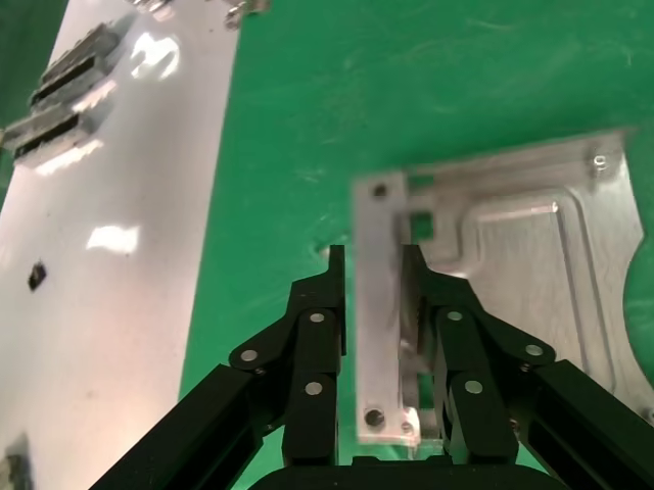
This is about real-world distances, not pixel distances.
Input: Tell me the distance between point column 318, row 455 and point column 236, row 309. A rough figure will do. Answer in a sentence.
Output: The segment joining point column 318, row 455 and point column 236, row 309 has a length of 0.16 metres.
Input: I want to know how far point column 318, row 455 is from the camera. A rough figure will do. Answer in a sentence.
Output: Relative to the camera, point column 318, row 455 sits at a depth of 0.08 metres.
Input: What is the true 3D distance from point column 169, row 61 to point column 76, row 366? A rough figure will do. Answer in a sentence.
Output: The 3D distance between point column 169, row 61 and point column 76, row 366 comes to 0.34 metres.
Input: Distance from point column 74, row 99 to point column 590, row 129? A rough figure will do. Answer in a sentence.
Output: The actual distance between point column 590, row 129 and point column 74, row 99 is close to 0.58 metres.
